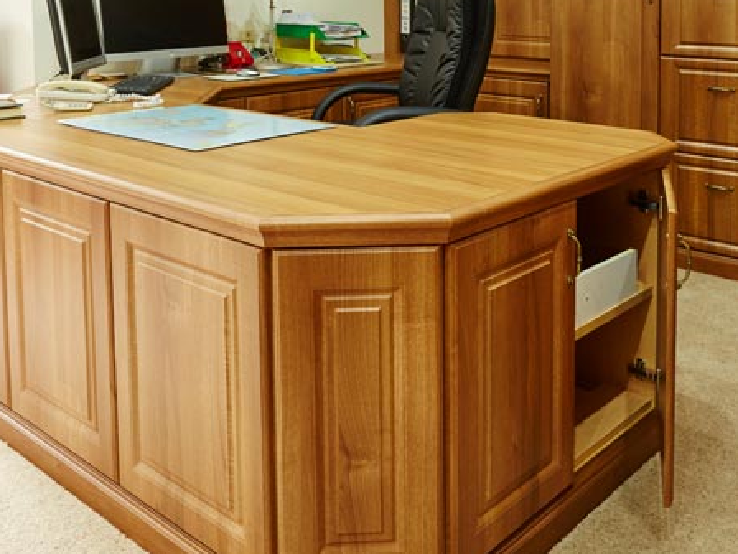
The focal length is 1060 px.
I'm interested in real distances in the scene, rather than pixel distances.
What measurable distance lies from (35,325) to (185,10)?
90.6 inches

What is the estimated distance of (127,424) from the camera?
7.55ft

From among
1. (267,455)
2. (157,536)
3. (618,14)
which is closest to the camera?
(267,455)

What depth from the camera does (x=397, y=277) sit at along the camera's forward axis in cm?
186

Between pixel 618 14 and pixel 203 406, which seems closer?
pixel 203 406

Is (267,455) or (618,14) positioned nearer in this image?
(267,455)

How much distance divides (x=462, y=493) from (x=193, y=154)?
0.98 m

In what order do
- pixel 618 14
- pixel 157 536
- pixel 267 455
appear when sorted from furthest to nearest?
1. pixel 618 14
2. pixel 157 536
3. pixel 267 455

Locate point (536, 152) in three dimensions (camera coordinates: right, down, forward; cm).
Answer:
(38, -28, 238)

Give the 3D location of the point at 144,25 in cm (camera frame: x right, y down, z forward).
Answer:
(-92, -103, 437)

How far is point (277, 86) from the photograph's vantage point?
4.32 metres

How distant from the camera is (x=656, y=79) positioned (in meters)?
4.26

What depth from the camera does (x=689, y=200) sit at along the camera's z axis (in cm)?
425

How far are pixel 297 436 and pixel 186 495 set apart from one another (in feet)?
1.27

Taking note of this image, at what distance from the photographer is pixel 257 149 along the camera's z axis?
247 cm

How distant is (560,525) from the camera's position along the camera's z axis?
2313mm

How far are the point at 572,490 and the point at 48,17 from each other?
2.97 m

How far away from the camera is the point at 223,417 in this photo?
2.02 m

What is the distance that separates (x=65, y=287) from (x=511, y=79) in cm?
308

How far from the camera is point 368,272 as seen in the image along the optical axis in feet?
6.11

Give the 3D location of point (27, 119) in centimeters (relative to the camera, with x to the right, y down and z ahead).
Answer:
(-97, -45, 305)

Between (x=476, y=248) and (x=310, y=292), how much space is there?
1.02 feet

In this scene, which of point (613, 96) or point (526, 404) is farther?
point (613, 96)
